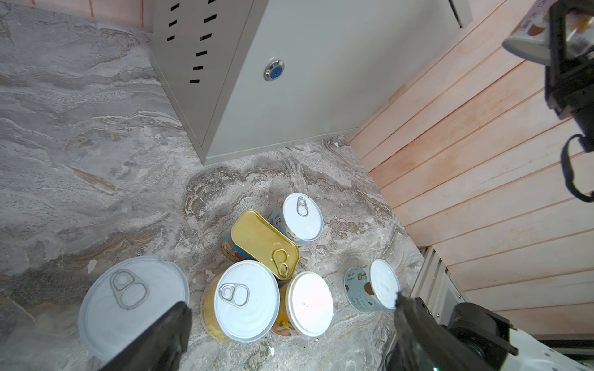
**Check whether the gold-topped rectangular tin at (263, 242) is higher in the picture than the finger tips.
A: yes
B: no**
A

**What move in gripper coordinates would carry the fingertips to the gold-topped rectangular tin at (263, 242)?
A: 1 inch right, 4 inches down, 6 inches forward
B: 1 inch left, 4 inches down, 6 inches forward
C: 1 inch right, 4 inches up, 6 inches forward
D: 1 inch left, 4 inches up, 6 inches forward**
B

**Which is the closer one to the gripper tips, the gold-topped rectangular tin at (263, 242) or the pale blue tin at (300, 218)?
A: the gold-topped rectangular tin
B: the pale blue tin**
A

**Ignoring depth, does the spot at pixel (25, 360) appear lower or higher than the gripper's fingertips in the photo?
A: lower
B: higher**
A

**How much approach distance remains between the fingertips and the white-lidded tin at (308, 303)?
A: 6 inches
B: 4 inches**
B

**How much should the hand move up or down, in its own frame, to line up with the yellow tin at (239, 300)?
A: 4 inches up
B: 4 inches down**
B

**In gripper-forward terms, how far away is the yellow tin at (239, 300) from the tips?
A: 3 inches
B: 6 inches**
A

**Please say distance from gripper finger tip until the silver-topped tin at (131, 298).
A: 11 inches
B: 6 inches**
B

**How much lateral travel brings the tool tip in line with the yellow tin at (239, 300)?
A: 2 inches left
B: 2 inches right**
A

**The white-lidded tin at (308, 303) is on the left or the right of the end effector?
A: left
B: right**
B

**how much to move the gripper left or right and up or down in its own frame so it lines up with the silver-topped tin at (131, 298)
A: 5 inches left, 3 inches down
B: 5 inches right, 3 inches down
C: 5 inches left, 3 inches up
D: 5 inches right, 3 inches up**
A

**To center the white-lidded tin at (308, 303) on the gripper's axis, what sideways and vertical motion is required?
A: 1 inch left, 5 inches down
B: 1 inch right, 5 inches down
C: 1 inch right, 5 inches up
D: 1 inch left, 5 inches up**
B

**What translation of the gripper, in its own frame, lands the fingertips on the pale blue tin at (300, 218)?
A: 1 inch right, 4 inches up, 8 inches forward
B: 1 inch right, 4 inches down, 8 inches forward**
B

